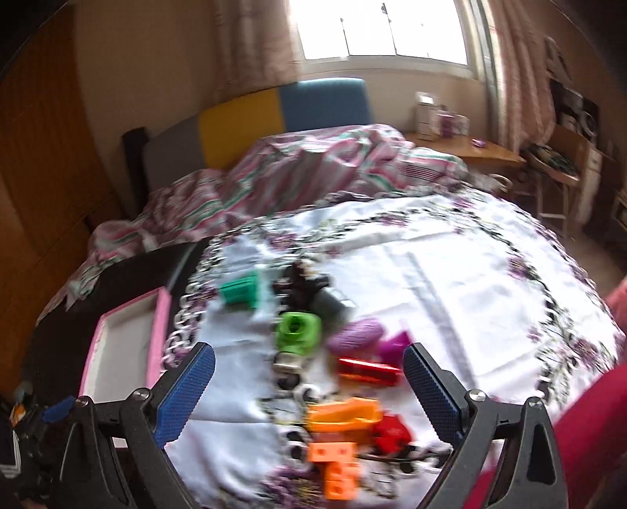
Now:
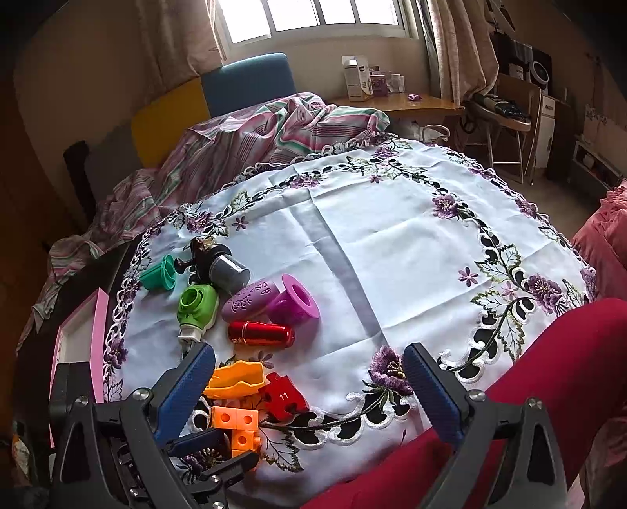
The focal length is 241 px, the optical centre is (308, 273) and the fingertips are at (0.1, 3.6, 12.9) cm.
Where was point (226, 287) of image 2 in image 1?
[329, 319]
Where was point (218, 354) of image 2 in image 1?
[317, 385]
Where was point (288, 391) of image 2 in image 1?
[398, 428]
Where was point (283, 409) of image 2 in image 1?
[391, 444]
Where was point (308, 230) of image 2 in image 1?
[404, 272]
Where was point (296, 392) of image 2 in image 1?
[404, 428]
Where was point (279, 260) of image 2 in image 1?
[378, 298]
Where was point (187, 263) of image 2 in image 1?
[282, 285]
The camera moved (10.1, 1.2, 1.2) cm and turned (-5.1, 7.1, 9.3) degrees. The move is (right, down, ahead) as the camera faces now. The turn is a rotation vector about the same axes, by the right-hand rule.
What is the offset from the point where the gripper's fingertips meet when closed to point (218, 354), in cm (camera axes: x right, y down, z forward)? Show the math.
Match in image 1: (317, 385)
Lens distortion: too large to triangulate
Estimated depth ~ 25.0 cm
Right of the camera ~ -10.2 cm
Down from the camera ~ 9.2 cm
From the fingertips = (right, down, depth) - fingertips = (-10.2, 9.2, 25.0) - (0.1, 3.6, 12.9) = (-10.3, 5.6, 12.1) cm
Is that point where the fingertips would close? no
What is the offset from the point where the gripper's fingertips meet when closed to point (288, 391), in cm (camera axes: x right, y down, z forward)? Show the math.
Match in image 1: (398, 428)
Lens distortion: too large to triangulate
Estimated depth ~ 19.3 cm
Right of the camera ~ -1.7 cm
Down from the camera ~ 10.3 cm
From the fingertips = (right, down, depth) - fingertips = (-1.7, 10.3, 19.3) - (0.1, 3.6, 12.9) = (-1.8, 6.7, 6.4) cm
Is that point where the fingertips would close? no
